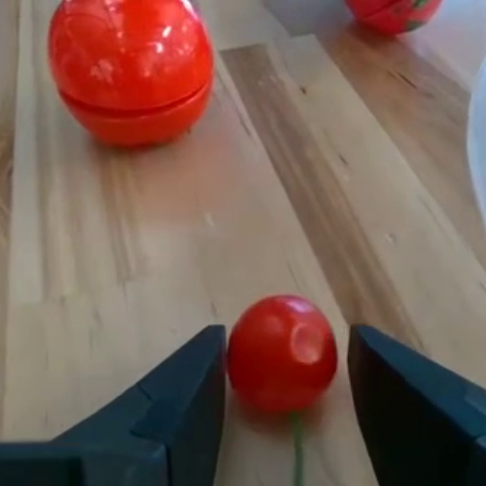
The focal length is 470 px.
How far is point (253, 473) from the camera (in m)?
0.10
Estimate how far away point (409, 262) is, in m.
0.14
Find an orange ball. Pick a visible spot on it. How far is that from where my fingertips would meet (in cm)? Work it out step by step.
Where the fingertips would meet: pixel (294, 346), depth ≈ 10.9 cm
Orange ball: pixel (131, 56), depth ≈ 14.7 cm
Ahead = object depth - fingertip depth = 14.7 - 10.9 = 3.8 cm
Right of the fingertips ≈ -4.7 cm
Down from the fingertips ≈ -8.4 cm
Straight-line distance = sqrt(ahead^2 + right^2 + down^2) = sqrt(3.8^2 + (-4.7)^2 + (-8.4)^2) = 10.3 cm
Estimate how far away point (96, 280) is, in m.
0.14
